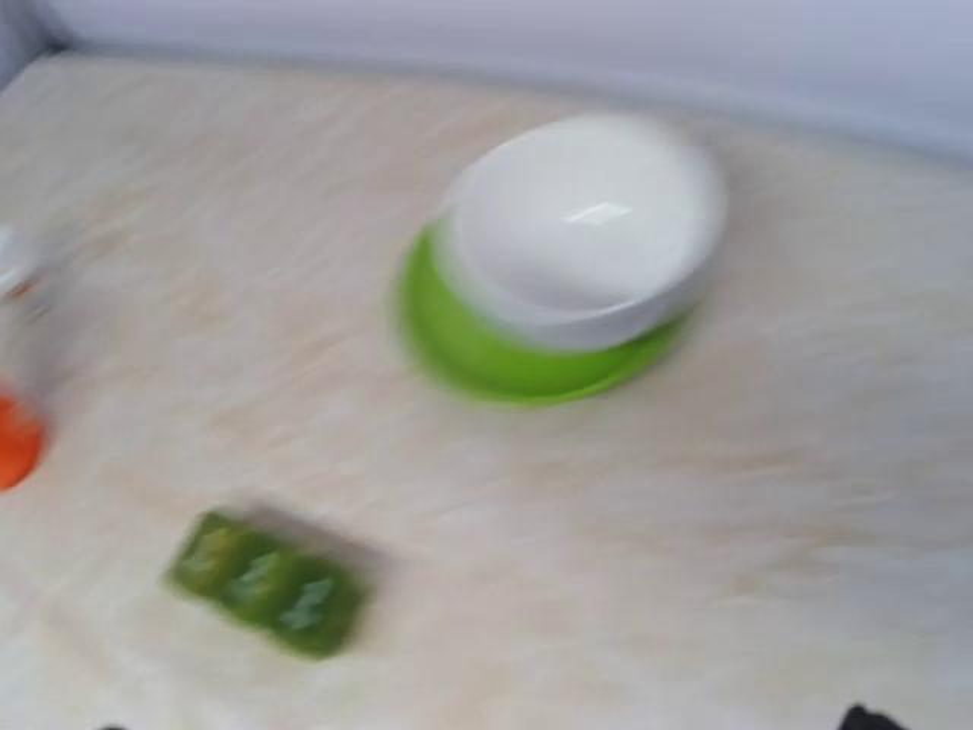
**Question:** Give me the range from the camera to the white bowl. In inches, please. No need to be exact.
**Answer:** 15 inches.

**Question:** More than 8 inches wide: is that true of the white bowl?
**Answer:** No.

